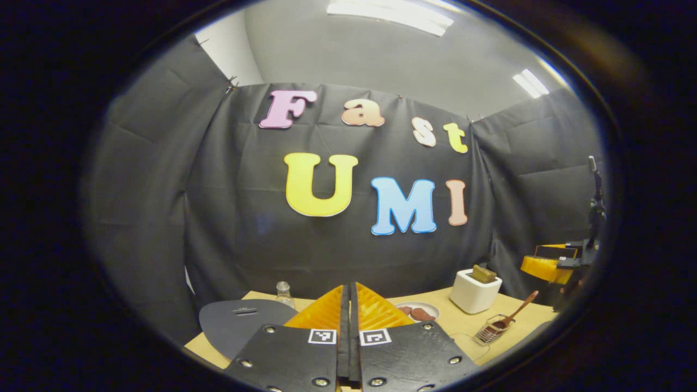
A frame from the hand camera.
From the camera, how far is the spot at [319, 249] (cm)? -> 78.2 cm
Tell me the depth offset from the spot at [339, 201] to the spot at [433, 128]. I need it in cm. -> 15.1 cm
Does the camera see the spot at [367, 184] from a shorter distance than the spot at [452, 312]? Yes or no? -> No
